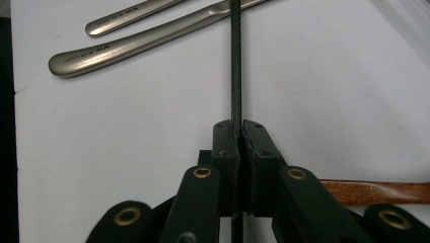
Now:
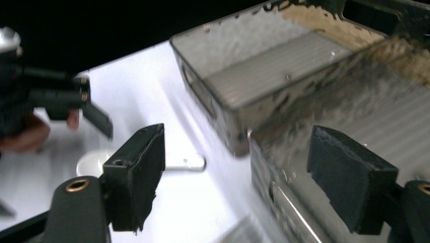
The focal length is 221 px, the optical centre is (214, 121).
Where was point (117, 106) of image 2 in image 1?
out of view
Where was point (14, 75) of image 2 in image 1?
out of view
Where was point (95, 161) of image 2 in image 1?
out of view
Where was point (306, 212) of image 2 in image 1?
out of view
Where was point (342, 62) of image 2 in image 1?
out of view
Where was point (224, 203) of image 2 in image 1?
out of view
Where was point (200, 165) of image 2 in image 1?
out of view
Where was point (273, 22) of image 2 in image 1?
out of view
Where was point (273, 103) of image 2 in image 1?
out of view
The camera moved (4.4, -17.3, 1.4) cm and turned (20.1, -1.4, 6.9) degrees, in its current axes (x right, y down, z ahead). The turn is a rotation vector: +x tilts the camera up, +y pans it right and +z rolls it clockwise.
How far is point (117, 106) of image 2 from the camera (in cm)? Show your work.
Same point in image 1: out of view, so can't triangulate
Estimated depth ~ 32.6 cm
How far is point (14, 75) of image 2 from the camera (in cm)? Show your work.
Same point in image 1: out of view, so can't triangulate
Estimated depth ~ 20.6 cm
